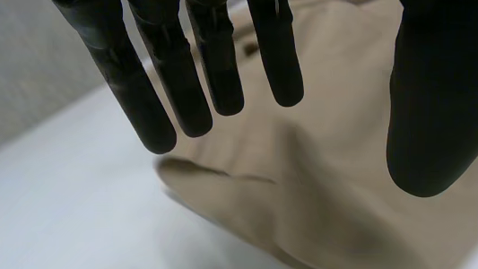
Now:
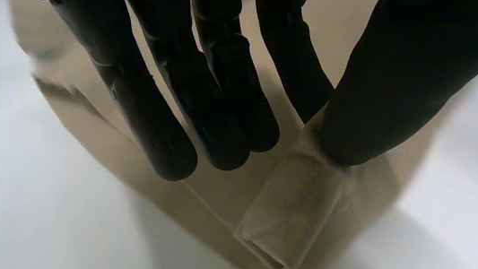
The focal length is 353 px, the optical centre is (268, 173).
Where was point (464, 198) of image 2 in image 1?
out of view
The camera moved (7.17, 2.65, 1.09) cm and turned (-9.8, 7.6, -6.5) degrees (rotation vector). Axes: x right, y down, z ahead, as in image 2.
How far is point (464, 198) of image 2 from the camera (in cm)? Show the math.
In image 1: out of view, so can't triangulate
Depth ≈ 18.8 cm
